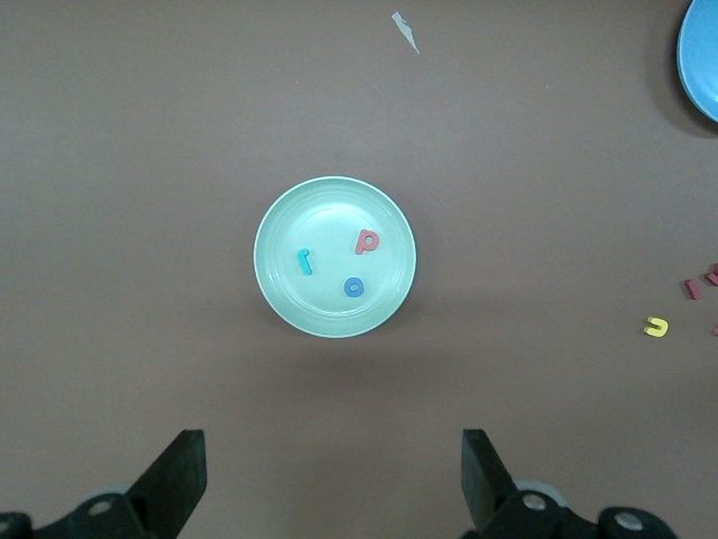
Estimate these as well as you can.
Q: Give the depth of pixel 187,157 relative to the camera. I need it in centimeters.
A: 53.6cm.
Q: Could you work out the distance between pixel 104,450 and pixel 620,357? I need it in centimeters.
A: 71.1cm.
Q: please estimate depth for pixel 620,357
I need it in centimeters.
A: 57.1cm.
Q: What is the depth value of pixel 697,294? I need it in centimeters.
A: 55.2cm.
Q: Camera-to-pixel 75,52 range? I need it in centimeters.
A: 51.8cm.
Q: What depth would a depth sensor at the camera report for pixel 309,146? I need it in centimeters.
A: 53.4cm.
